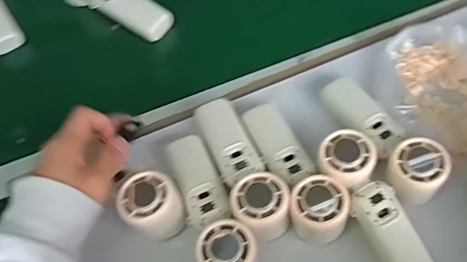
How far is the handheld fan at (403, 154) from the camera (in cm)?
45.7
